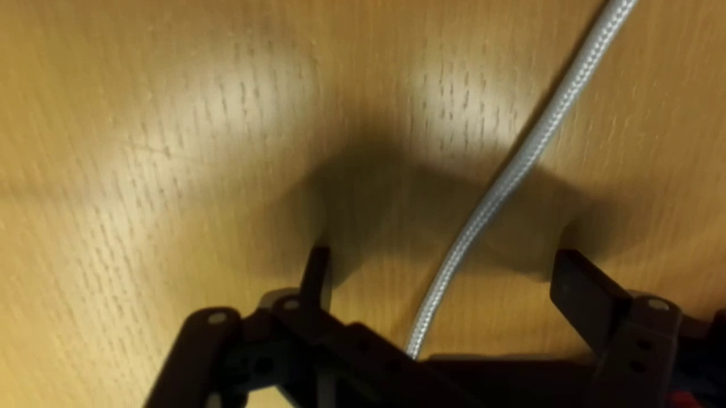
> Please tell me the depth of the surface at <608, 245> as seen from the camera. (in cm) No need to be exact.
Roughly 16 centimetres.
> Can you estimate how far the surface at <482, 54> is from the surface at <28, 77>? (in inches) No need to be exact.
Roughly 5 inches.
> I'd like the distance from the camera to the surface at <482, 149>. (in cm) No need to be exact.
Roughly 14 centimetres.
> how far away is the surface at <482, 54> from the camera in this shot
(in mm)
Roughly 131 millimetres.
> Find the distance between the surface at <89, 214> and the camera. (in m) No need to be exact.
Roughly 0.14 metres.
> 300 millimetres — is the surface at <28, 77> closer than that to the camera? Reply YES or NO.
YES.
